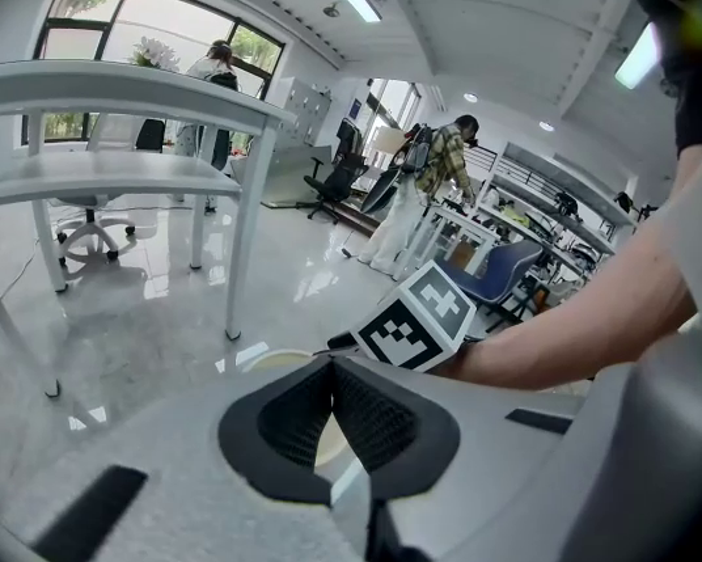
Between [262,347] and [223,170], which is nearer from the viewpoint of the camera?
[262,347]

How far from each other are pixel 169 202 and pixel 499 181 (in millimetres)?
3605

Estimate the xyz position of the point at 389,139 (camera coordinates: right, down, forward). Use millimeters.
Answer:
(994, -3320, 3999)

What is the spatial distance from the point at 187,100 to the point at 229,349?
762 millimetres

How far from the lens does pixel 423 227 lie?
1.566 m

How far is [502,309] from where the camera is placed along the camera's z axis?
7.206 feet

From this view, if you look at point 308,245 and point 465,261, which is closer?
point 308,245

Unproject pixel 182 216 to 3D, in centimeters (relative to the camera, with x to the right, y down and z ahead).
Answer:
(-135.6, -49.2, 121.8)

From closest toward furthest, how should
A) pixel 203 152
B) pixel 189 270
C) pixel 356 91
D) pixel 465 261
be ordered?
1. pixel 203 152
2. pixel 189 270
3. pixel 465 261
4. pixel 356 91

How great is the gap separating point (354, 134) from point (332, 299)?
4086mm

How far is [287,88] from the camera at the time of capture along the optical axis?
204.7 centimetres

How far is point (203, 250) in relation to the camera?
102.9 centimetres

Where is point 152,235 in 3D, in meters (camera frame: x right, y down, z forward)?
(-1.277, -0.262, 0.897)

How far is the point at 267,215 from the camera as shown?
196.0 centimetres

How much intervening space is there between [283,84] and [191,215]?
8.548 feet

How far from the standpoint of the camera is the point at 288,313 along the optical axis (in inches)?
37.42

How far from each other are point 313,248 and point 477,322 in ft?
5.594

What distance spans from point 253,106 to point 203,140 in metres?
0.549

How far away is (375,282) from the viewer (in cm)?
163.7

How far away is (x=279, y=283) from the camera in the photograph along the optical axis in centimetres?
111.5

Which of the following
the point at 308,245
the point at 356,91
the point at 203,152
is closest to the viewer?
the point at 203,152

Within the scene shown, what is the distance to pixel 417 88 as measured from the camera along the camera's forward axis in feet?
15.346
